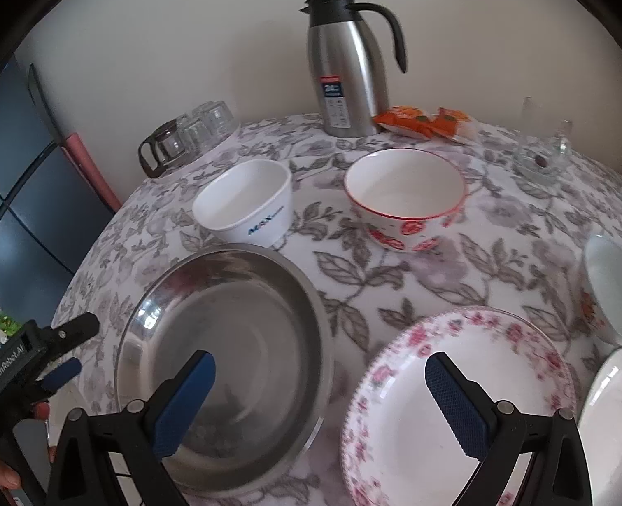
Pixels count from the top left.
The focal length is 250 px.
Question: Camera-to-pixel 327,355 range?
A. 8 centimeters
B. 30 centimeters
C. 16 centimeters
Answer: C

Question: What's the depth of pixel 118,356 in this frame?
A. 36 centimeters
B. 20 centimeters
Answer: B

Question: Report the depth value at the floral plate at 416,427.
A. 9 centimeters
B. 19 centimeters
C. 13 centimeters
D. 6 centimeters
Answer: C

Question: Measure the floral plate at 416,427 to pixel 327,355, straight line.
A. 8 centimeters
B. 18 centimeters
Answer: A

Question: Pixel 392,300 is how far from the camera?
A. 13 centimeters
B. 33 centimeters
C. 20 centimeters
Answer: C

